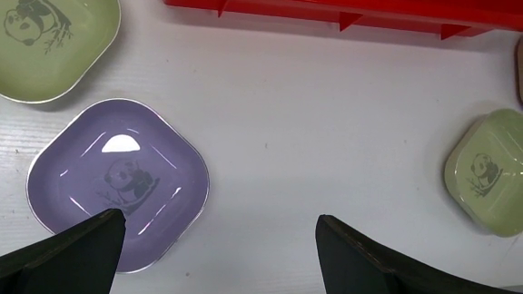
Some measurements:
1. Which half of the photo, right or left, would you crop off to get rid of the lavender plate at pixel [118, 157]?
A. left
B. right
A.
2. Suppose a robot drags the lavender plate at pixel [118, 157] a little to the left. Relative to the image, is that toward the centre or away from the centre?
A. away from the centre
B. toward the centre
A.
3. Which way should a virtual pan shift the view, right or left, so that the olive-green panda plate at pixel [29, 22] drifts toward the centre?
A. left
B. right
A.
